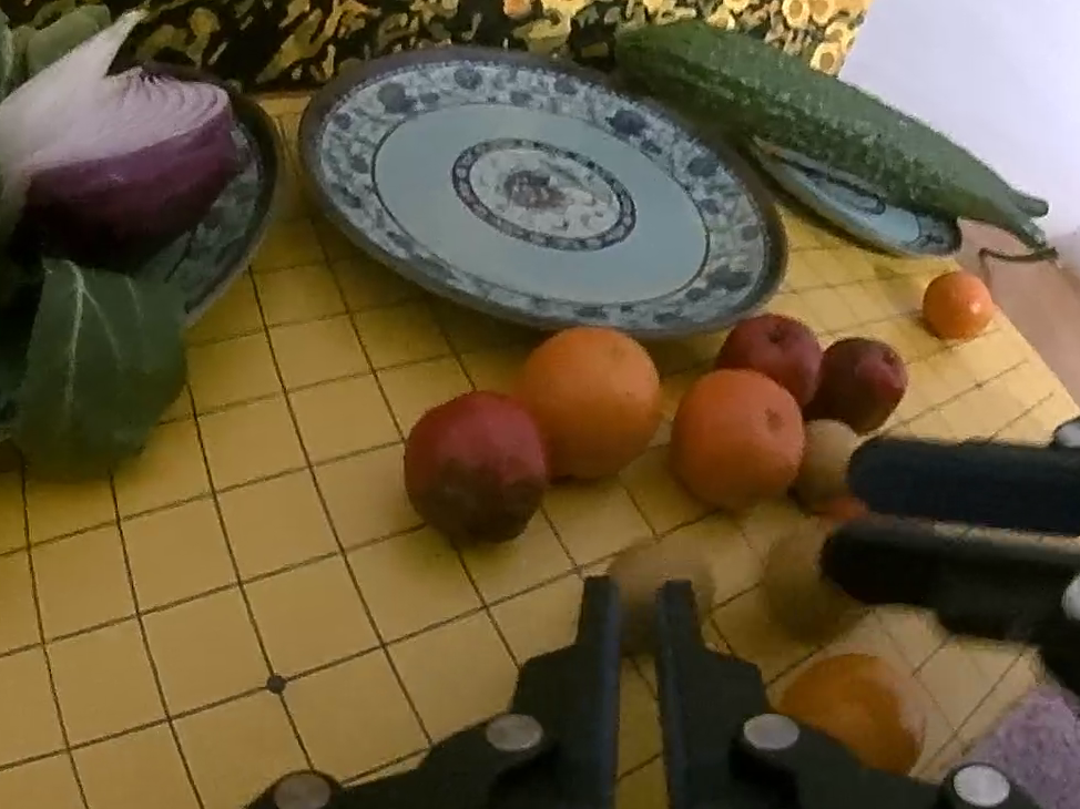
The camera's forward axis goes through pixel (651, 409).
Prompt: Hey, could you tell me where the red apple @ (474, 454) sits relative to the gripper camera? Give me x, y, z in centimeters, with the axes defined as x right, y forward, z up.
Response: (-2.9, 12.7, -0.6)

